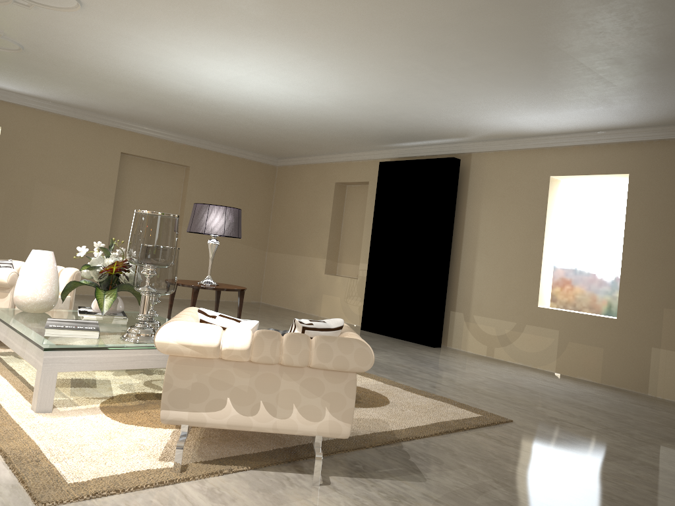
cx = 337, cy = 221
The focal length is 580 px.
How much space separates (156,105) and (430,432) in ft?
16.7

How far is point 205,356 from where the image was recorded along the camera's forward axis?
7.32 feet

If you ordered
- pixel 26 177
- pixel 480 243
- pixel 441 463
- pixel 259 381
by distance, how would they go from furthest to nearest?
pixel 26 177, pixel 480 243, pixel 441 463, pixel 259 381

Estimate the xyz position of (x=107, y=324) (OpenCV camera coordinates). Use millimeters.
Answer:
(-1772, 791, 4490)

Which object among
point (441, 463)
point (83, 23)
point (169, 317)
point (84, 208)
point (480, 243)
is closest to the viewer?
point (441, 463)

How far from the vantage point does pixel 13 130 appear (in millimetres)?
7019

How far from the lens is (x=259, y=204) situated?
9.38 metres

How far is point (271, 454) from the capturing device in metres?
2.45

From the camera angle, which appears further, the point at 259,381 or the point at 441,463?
the point at 441,463

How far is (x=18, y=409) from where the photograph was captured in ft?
8.72

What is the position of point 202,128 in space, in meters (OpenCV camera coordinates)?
(-1.79, -1.24, 7.75)

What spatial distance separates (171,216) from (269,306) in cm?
612

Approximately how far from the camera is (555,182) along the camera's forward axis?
6.04 metres

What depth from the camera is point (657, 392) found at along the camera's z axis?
4977mm

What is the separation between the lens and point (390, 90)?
16.7 ft

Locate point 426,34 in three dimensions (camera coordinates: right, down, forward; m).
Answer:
(0.57, -1.21, 3.78)

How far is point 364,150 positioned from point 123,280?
487 centimetres

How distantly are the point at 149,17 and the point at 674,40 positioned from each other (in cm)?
336

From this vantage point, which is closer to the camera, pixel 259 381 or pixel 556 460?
pixel 259 381

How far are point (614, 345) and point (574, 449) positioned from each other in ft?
8.26

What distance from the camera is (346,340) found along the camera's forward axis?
7.57 ft

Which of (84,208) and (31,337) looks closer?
(31,337)

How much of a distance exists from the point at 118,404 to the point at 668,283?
4.49m
